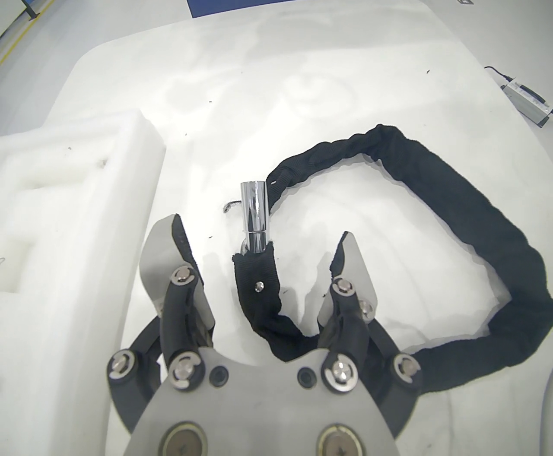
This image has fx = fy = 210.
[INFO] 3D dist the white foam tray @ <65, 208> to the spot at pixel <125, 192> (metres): 0.06
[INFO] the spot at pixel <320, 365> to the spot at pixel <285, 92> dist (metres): 0.27
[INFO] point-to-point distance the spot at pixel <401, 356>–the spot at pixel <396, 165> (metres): 0.15
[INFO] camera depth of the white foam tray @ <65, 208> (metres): 0.17
